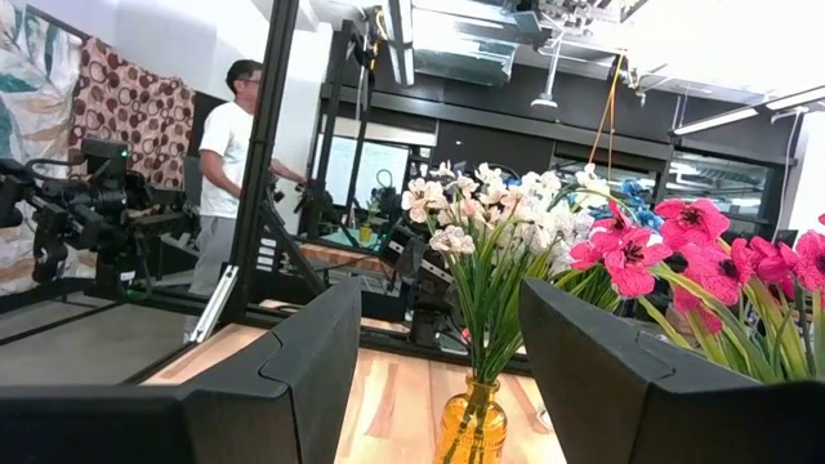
Operator: In the tool frame, what's the up-or-down component of the offset to the yellow vase near column 473, row 418 from the tool axis? Round it. Spell it out.
Robot: Down ten inches
Operator: How far should you strafe to line up with the yellow vase near column 473, row 418? Round it. Spell it out.
Robot: Right two inches
Operator: What is the remaining forward travel for the fingers to reach the yellow vase near column 473, row 418? Round it. Spell it out.
Robot: Eight inches
